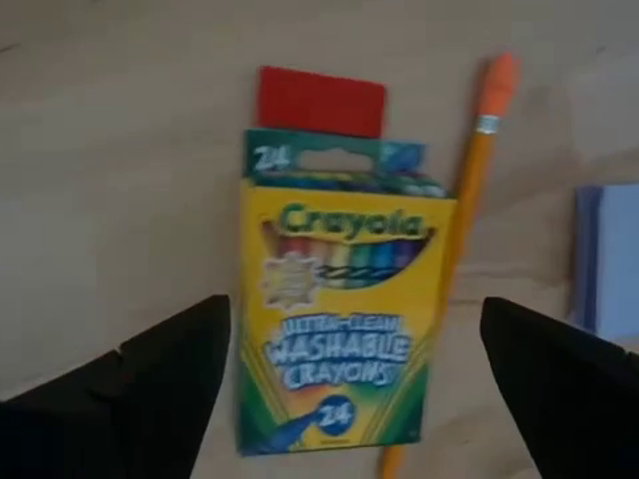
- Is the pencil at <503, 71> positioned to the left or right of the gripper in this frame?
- From what I can see, right.
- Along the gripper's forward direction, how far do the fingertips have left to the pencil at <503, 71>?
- The pencil at <503, 71> is 86 millimetres ahead.
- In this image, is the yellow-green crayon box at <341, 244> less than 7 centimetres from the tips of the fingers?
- yes
